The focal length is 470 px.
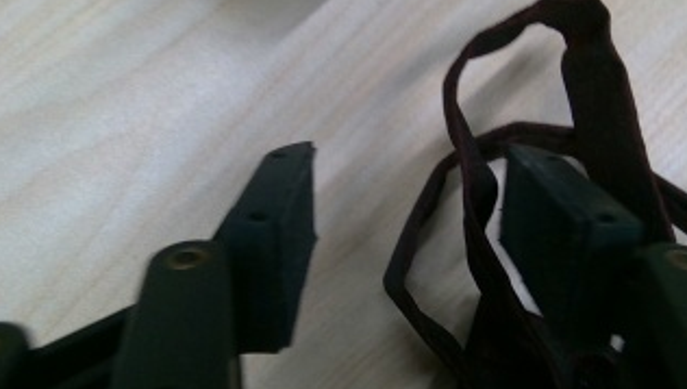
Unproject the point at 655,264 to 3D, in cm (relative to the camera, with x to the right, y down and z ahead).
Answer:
(4.6, 1.0, 6.6)

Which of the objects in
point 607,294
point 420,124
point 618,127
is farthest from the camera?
point 420,124

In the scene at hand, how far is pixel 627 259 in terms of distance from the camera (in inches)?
2.81

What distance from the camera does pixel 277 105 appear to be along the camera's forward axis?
0.121 m

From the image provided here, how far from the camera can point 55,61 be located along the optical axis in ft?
0.405

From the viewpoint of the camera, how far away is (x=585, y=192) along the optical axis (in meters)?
0.079

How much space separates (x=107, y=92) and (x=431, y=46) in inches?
3.28

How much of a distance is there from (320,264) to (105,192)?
5.7 cm

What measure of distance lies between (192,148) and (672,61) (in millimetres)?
129

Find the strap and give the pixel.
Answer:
(483, 216)

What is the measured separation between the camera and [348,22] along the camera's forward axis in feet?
0.399

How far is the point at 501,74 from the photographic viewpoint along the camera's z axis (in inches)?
4.73

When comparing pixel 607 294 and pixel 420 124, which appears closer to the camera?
pixel 607 294

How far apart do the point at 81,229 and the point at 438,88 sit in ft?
0.317

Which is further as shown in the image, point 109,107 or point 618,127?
point 109,107

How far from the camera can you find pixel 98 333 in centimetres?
7.2

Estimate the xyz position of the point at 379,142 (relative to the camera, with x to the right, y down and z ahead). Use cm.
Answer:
(0.9, -1.3, 12.1)

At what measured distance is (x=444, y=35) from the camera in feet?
0.396
